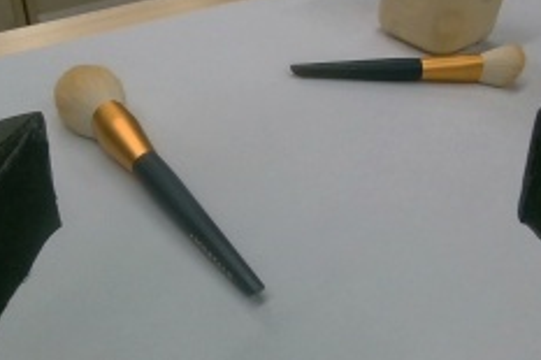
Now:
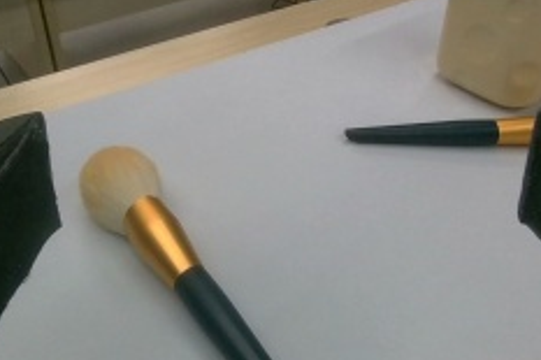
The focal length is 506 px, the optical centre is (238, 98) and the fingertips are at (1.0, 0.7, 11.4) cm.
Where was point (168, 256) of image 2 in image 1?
[127, 145]
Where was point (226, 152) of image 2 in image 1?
[186, 81]
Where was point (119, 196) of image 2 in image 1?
[87, 100]
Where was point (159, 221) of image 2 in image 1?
[120, 119]
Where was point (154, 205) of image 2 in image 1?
[117, 107]
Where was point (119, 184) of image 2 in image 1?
[87, 90]
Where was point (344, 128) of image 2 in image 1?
[290, 65]
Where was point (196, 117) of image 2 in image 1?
[160, 55]
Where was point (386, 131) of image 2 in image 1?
[325, 66]
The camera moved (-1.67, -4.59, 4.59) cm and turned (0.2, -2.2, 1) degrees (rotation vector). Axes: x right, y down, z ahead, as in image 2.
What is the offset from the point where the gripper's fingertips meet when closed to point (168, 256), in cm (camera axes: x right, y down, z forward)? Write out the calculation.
Same point in image 1: (127, 145)
Lens distortion: small
Corrected for the turn = (127, 145) rotated by (-0.2, 2.2, -1) degrees = (148, 148)
Parallax in y = 148 - 256 = -108 px
Pixels from centre = 148 - 98 = 50 px
Depth = (focal length * move down - pixels from centre * move ahead) / parallax = (506 * (-4.59) - 50 * 4.59) / (-108) = (-2322.54 - 229.5) / (-108) = -2552.04 / (-108) = 23.6 cm
Right of the camera = (x - centre x) * depth / focal length = (168 - 238) * 23.6 / 506 = -3.3 cm
Down from the camera = (y - centre y) * depth / focal length = (256 - 98) * 23.6 / 506 = 7.4 cm
From the fingertips = (right, down, depth) - fingertips = (-3.3, 7.4, 23.6) - (1.0, 0.7, 11.4) = (-4.3, 6.7, 12.2) cm
Between the fingers? no
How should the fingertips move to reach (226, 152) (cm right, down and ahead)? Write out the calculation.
Same point in image 1: (186, 81)
Lens distortion: small
Corrected for the turn = (186, 81) rotated by (-0.2, 2.2, -1) degrees = (205, 84)
Parallax in y = 84 - 152 = -68 px
Pixels from centre = 84 - 98 = -14 px
Depth = (focal length * move down - pixels from centre * move ahead) / parallax = (506 * (-4.59) - (-14) * 4.59) / (-68) = (-2322.54 - (-64.26)) / (-68) = -2258.28 / (-68) = 33.2 cm
Right of the camera = (x - centre x) * depth / focal length = (226 - 238) * 33.2 / 506 = -0.8 cm
Down from the camera = (y - centre y) * depth / focal length = (152 - 98) * 33.2 / 506 = 3.5 cm
From the fingertips = (right, down, depth) - fingertips = (-0.8, 3.5, 33.2) - (1.0, 0.7, 11.4) = (-1.8, 2.8, 21.8) cm
Between the fingers? no
